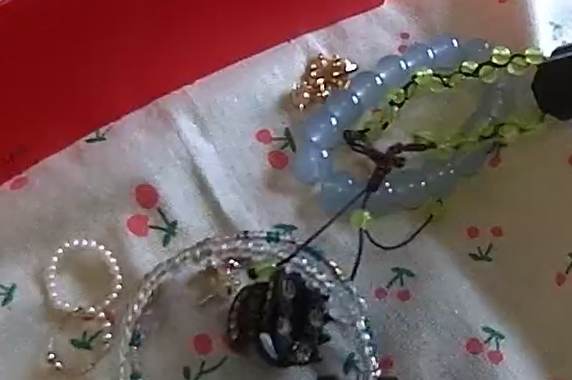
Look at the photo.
**Question:** Say whether the dark charm seen at (276, 317) appears up or down from the gold charm seen at (325, 74) in the image.
**Answer:** down

**Question:** Is the gripper opening of 0.01 m too narrow to fit around the dark charm seen at (276, 317)? True or false?
**Answer:** true

